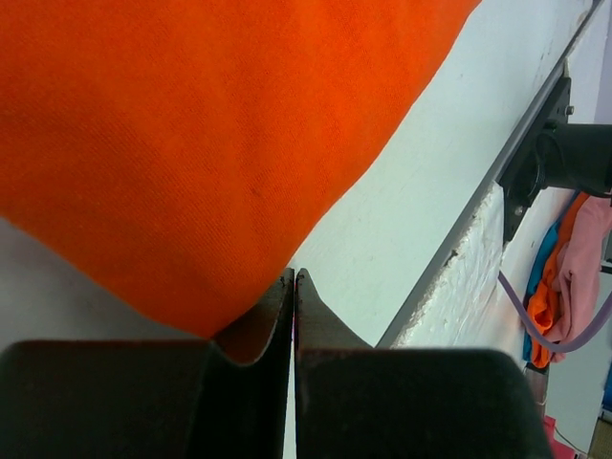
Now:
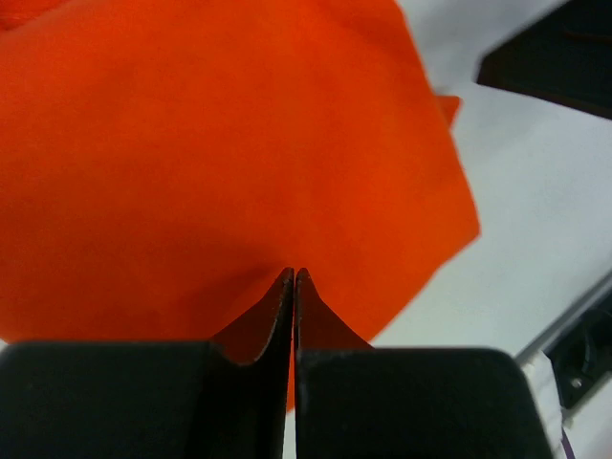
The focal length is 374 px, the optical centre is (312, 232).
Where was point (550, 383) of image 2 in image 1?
[498, 216]
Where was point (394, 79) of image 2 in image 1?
out of view
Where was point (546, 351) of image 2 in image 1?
[498, 179]
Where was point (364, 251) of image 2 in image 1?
out of view
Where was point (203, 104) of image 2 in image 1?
out of view
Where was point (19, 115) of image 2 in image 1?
out of view
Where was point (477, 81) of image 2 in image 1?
out of view
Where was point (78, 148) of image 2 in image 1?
out of view
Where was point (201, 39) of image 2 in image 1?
out of view
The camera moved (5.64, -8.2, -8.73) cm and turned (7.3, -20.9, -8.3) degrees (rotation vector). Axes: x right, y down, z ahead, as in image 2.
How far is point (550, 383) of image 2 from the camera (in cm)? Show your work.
Match in image 1: (498, 216)
Lens distortion: small
With the camera's turn undone = (498, 216) rotated by (-7.3, 20.9, 8.3) degrees = (717, 315)
Disparity in x = 717 - 550 = 167 px
Pixels from centre = 717 - 312 = 405 px
Depth = (focal length * move right - pixels from centre * move ahead) / disparity = (374 * 5.64 - 405 * (-8.73)) / 167 = (2109.36 - (-3535.65)) / 167 = 5645.01 / 167 = 33.8 cm
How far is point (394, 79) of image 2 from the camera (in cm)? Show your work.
Match in image 1: out of view, so can't triangulate
Estimated depth ≈ 17.8 cm
